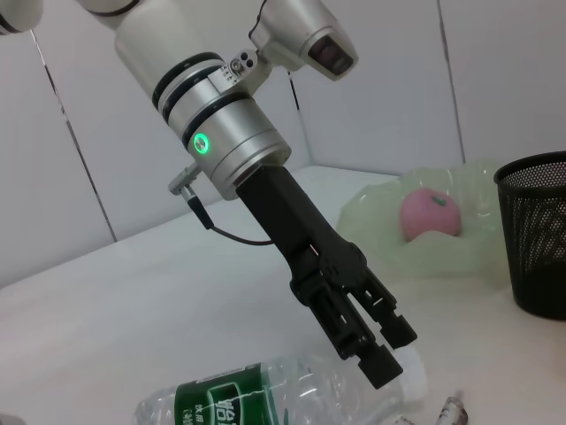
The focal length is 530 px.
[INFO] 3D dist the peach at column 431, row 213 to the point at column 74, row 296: 0.475m
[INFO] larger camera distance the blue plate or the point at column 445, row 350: not in the image
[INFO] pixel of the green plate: column 371, row 222
